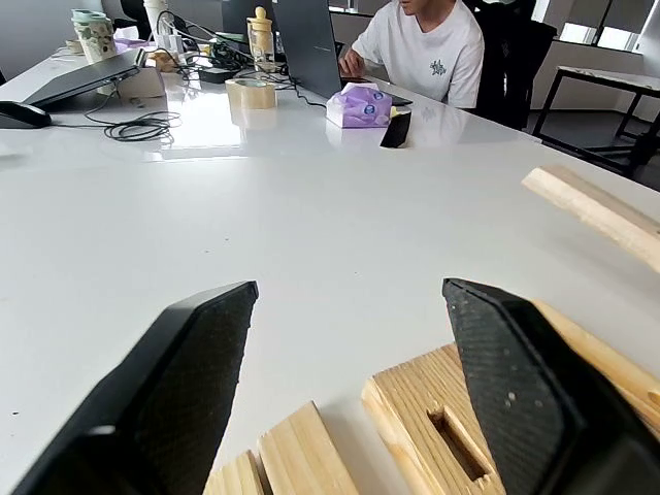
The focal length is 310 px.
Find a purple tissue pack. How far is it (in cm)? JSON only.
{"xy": [361, 107], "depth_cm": 65.6}
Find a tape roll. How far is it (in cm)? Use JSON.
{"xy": [249, 93], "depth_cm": 72.8}
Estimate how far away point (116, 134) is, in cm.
54.6
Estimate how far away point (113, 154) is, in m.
0.48
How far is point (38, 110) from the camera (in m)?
0.55
